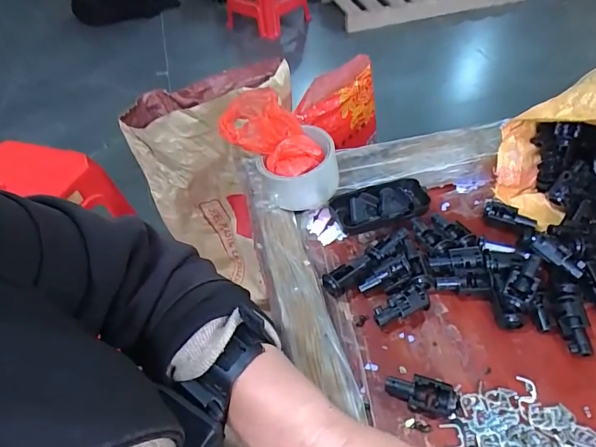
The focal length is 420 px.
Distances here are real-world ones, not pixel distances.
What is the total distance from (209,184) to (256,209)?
44.7cm

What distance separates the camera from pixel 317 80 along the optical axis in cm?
79.9

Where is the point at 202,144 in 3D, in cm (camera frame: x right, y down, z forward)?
(-18.0, -15.1, 80.2)

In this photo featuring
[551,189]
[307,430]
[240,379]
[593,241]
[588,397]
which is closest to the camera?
[307,430]

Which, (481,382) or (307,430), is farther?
(481,382)

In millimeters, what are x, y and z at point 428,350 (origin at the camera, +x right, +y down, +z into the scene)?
(117, 114, 373)

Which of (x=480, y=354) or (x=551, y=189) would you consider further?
(x=551, y=189)

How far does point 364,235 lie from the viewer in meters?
0.46

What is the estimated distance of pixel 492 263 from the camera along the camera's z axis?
40.9cm

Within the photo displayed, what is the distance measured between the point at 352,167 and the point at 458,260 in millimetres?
166

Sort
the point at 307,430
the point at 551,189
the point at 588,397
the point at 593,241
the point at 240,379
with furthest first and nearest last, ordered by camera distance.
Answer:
the point at 551,189, the point at 593,241, the point at 588,397, the point at 240,379, the point at 307,430

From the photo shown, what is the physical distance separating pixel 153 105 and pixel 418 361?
0.84m

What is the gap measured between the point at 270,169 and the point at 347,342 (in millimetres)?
197

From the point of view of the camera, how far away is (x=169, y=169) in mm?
845

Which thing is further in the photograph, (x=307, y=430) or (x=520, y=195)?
(x=520, y=195)

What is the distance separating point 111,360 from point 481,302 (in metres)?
0.33

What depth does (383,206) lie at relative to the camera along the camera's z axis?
18.83 inches

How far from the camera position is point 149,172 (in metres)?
0.89

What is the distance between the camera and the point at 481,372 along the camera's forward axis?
1.165ft

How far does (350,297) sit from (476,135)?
276 mm

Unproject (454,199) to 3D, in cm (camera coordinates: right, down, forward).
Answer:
(18.9, -2.9, 49.9)

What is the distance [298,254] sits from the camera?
0.43 metres

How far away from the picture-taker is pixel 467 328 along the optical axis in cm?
38.7
